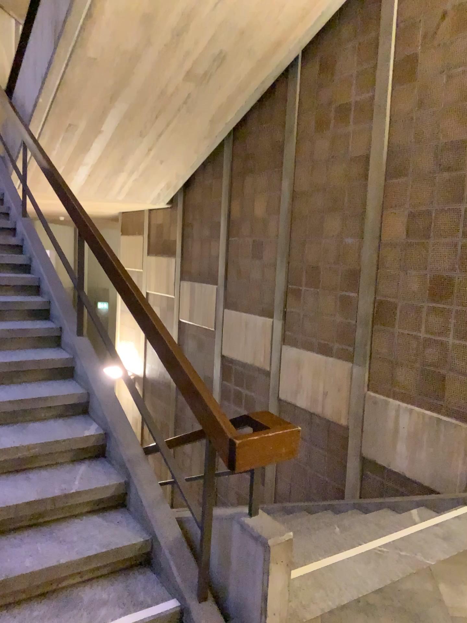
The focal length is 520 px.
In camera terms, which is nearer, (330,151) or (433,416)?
(433,416)

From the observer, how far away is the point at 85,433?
9.50 ft

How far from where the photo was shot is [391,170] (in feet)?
14.3

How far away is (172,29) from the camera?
4539 millimetres

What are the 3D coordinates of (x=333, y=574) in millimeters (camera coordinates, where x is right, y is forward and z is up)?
(525, 2697, -1406)

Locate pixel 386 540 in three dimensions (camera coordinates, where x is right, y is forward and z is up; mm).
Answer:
(901, 3023, -1376)

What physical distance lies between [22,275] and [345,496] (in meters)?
3.50

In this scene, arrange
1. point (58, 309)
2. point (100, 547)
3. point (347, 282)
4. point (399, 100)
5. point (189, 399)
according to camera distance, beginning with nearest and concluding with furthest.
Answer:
point (189, 399) → point (100, 547) → point (58, 309) → point (399, 100) → point (347, 282)

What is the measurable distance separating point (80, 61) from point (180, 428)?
3649 millimetres

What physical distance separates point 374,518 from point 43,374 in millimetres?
2490

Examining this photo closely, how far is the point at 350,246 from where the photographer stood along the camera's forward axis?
4793 millimetres

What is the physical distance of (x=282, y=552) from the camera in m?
2.14

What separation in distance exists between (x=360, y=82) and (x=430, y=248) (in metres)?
1.70

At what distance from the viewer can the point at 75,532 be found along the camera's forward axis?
244cm

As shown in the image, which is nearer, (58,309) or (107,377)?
(107,377)

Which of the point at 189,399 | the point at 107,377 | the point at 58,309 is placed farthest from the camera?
the point at 58,309

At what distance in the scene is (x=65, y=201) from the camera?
11.8 feet

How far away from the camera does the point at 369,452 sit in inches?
180

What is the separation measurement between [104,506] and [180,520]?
23.7 inches

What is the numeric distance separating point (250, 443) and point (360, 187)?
3322 millimetres

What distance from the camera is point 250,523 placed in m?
2.28

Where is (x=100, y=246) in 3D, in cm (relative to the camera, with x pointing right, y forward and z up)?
(-81, 315, 36)

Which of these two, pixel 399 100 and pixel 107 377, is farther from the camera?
pixel 399 100
